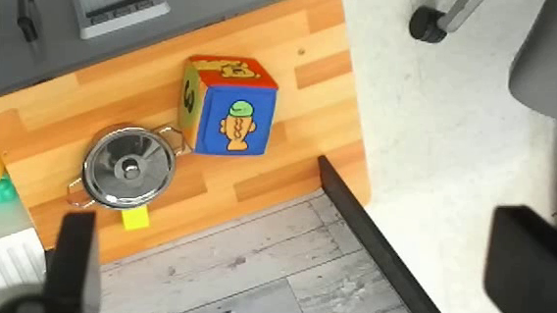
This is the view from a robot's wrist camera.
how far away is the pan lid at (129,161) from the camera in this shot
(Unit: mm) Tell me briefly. The pan lid at (129,161) is at a depth of 791 mm.
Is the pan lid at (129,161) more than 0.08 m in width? yes
